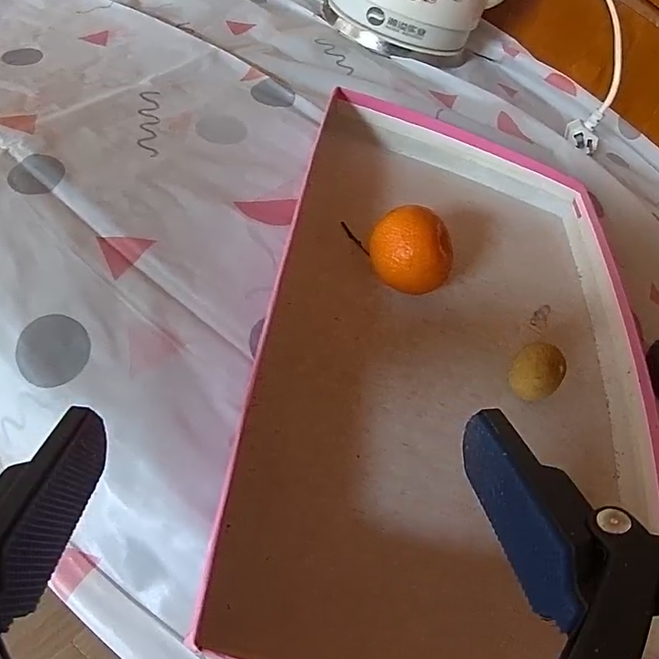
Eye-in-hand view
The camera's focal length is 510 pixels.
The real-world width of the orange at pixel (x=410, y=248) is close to 4 cm.
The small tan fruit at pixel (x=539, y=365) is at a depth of 20 cm.
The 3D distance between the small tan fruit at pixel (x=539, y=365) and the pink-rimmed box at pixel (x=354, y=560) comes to 12 cm.
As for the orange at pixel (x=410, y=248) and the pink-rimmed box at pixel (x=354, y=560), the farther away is the orange.
